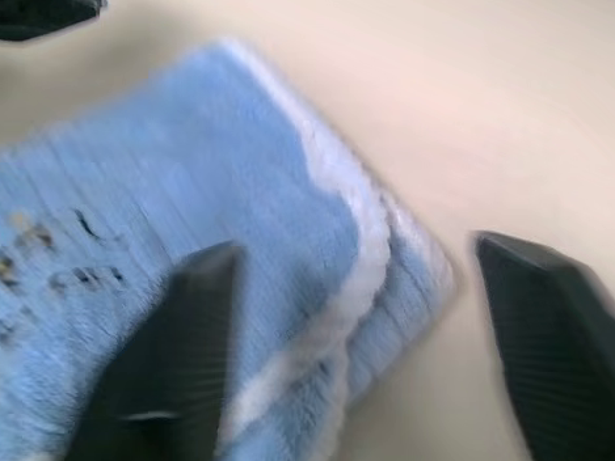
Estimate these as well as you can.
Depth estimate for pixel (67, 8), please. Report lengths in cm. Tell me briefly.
It's about 18.1 cm away.
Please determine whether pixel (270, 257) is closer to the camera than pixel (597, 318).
no
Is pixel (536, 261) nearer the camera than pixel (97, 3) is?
yes
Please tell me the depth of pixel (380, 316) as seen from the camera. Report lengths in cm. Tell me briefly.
Depth: 15.1 cm.
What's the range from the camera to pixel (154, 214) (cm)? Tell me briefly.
Around 17.4 cm.
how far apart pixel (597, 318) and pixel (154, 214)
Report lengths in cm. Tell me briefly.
13.9 cm or so.
